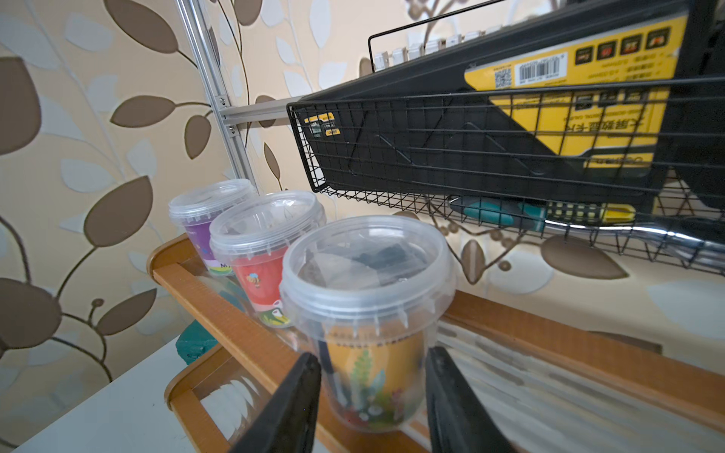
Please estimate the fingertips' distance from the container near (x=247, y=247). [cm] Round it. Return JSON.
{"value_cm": 9}

